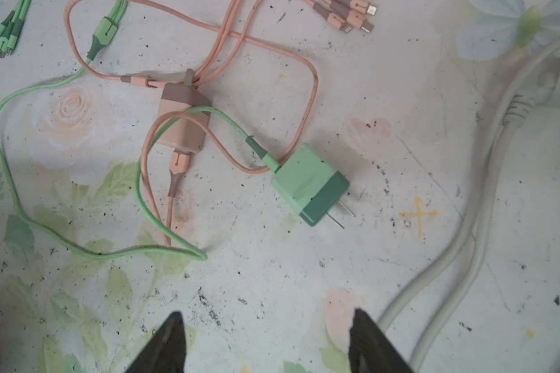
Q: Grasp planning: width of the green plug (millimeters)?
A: 44
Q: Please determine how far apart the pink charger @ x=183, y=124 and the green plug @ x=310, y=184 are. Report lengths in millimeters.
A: 104
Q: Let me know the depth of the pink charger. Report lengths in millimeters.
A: 228
